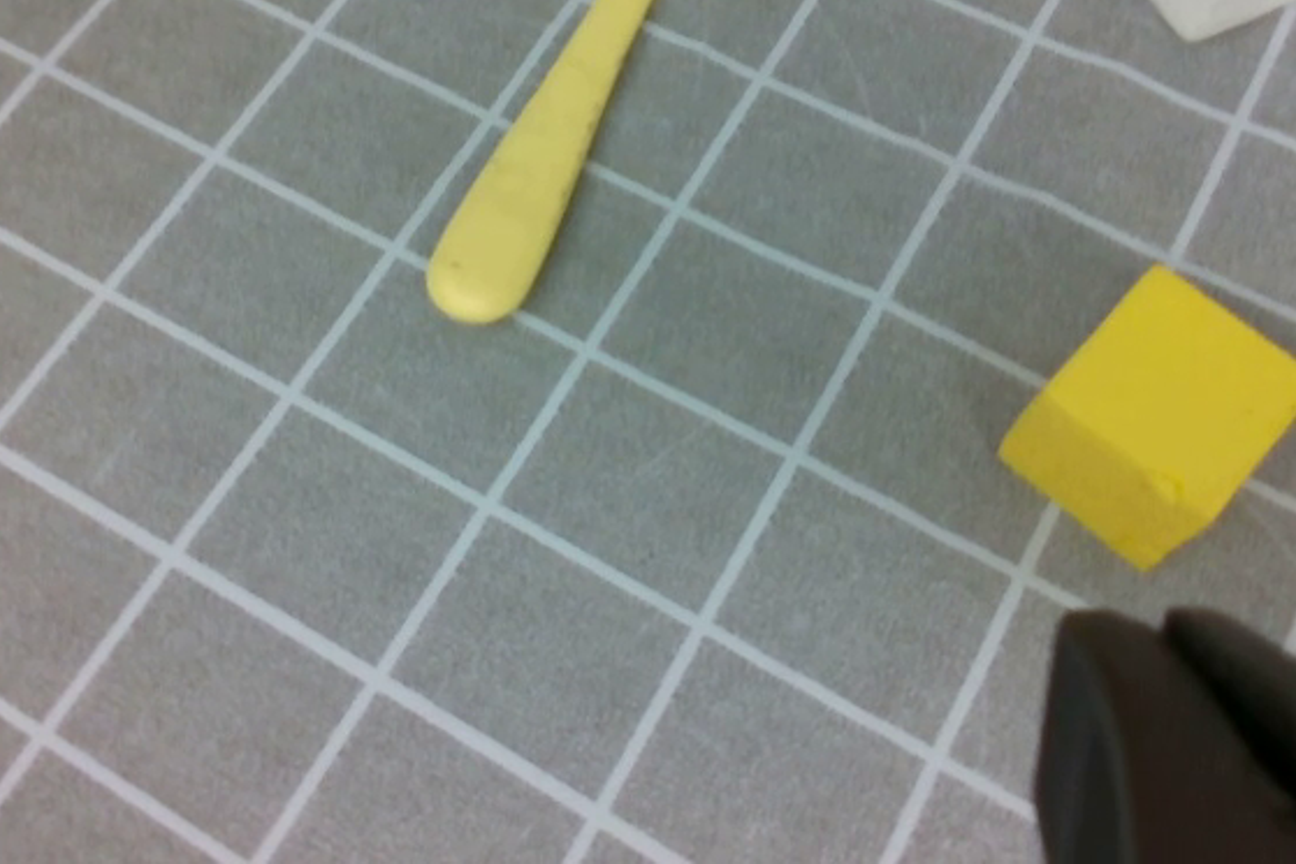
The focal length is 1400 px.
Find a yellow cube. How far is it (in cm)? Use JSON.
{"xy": [1176, 399], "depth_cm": 24.0}
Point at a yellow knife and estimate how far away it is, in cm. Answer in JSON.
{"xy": [499, 232], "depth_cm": 28.5}
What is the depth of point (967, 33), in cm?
31.3
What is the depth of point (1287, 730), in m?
0.094
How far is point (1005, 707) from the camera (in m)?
0.253
